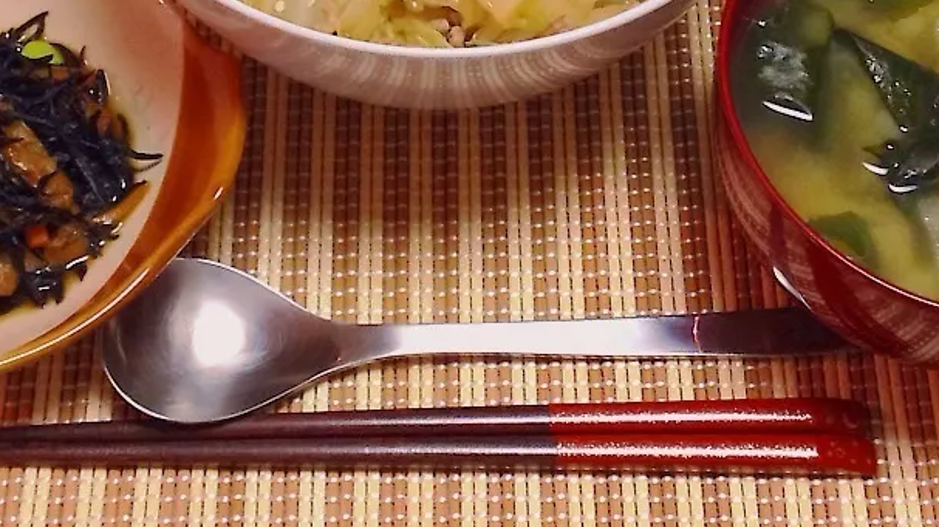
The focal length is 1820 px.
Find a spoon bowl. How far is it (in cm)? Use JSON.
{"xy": [215, 346], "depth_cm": 43.1}
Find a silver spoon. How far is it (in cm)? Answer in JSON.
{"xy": [291, 345], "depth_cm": 43.3}
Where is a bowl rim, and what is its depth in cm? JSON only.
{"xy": [505, 47], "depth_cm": 39.3}
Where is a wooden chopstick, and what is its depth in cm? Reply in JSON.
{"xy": [466, 455], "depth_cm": 42.2}
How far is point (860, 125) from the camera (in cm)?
42.3
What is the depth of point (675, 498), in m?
0.42
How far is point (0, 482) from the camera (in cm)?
42.5
